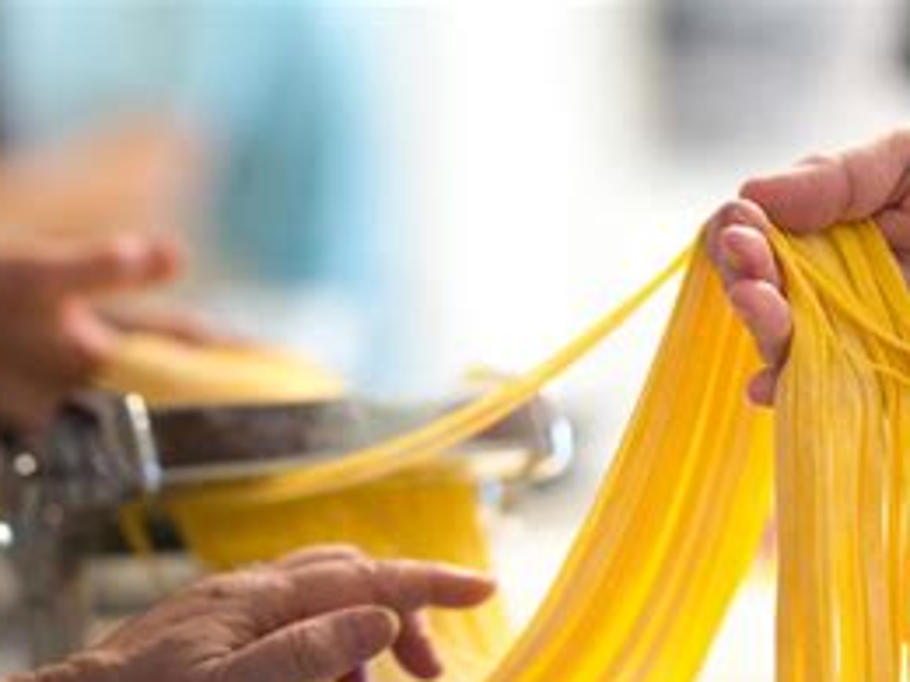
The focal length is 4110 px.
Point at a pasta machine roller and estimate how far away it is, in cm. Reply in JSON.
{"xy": [201, 449], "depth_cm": 156.6}
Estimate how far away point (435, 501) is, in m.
1.593
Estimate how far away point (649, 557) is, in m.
1.404
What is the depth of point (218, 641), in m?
1.367
